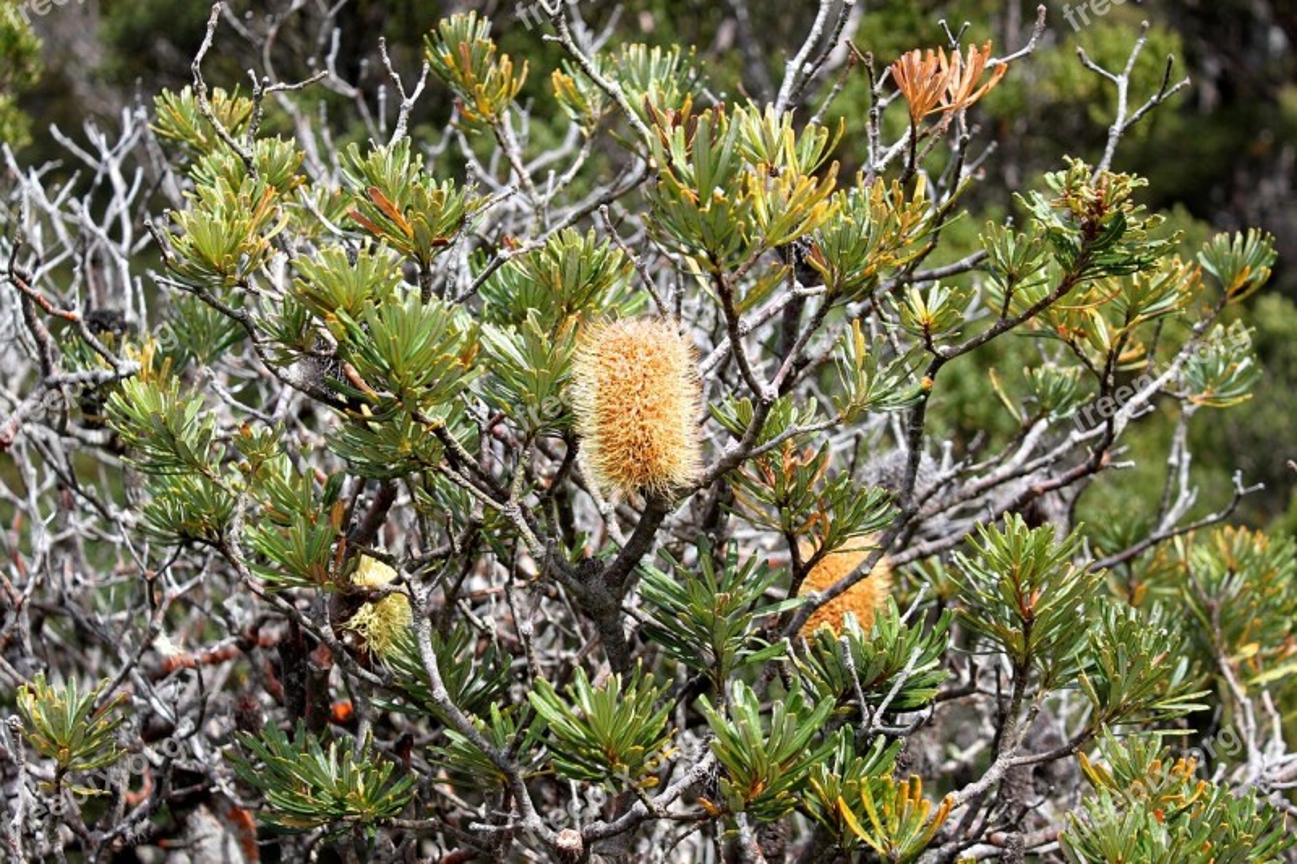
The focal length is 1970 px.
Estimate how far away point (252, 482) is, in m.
1.110
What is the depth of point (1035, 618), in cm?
106.5
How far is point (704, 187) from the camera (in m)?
0.926
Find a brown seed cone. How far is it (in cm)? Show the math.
Position in the image: (637, 406)
Opposite edges: (626, 318), (649, 491)
Span in the image = sqrt((649 - 626)**2 + (491 - 318)**2) = 175 px
Real span ~ 9.0 cm
Depth = focal length * real span / span in the image = 1970 * 9.0 / 175 = 101.3 cm
